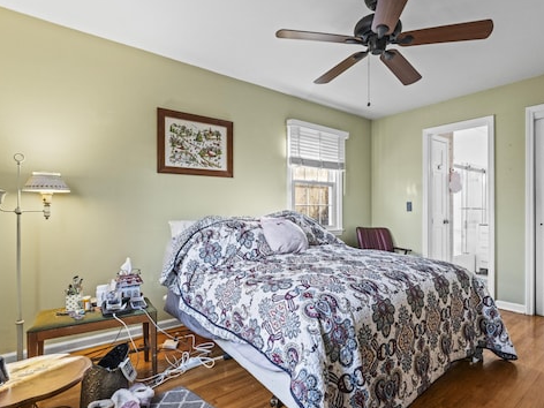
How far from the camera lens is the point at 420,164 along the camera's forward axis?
173 inches

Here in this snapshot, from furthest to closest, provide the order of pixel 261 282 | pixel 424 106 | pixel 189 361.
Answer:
pixel 424 106, pixel 189 361, pixel 261 282

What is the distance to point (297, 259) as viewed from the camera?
251 centimetres

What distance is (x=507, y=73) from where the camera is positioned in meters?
3.27

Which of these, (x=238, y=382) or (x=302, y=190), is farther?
(x=302, y=190)

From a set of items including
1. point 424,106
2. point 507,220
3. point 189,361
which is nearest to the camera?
point 189,361

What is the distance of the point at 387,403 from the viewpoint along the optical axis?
1.55 metres

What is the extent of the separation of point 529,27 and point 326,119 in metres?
2.40

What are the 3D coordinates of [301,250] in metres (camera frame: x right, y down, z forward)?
(0.26, 0.40, 2.83)

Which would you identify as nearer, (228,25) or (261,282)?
(261,282)

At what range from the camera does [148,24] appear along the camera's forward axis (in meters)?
2.77

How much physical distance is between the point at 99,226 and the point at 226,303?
1505 mm

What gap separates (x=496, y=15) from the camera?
7.71 feet

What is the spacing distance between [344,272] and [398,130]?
11.0 ft

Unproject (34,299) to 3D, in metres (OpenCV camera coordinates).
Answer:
(-1.73, 0.71, 2.69)

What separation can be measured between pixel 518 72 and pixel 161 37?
11.0 feet

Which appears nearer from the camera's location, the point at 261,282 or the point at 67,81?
the point at 261,282

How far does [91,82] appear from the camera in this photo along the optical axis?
117 inches

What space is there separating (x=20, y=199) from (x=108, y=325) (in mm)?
1152

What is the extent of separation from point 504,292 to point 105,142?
13.9 feet

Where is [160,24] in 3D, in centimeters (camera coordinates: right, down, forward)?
(-82, -135, 276)

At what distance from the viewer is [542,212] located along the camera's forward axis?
325cm

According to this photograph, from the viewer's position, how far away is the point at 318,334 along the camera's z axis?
1410 millimetres
